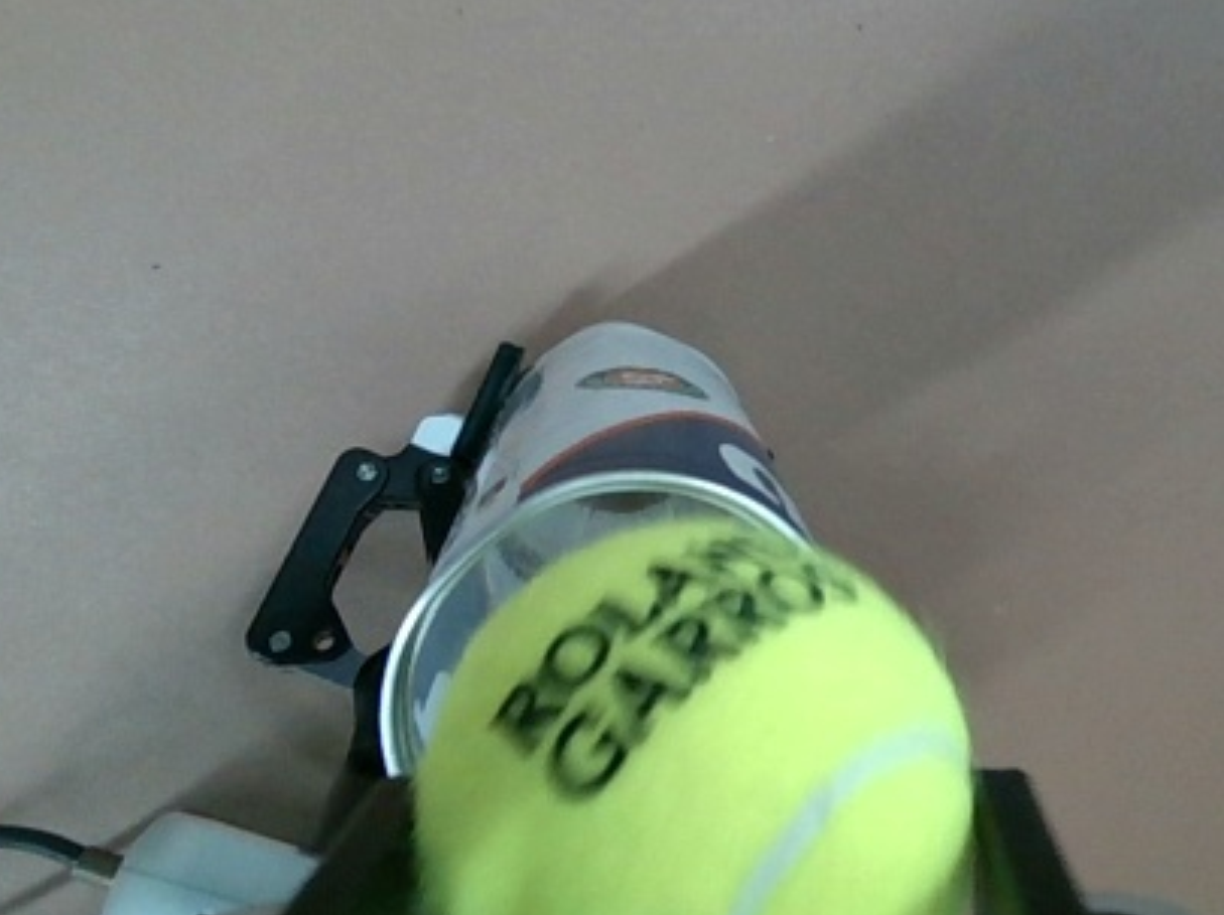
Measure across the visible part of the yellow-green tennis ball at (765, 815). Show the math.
Physical span ~ 6.3 cm
Edge pixels: (418, 815), (968, 815)
Span in pixels = 968 - 418 = 550 px
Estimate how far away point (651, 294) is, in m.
0.369
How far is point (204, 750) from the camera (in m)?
0.392
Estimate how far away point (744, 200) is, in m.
0.364
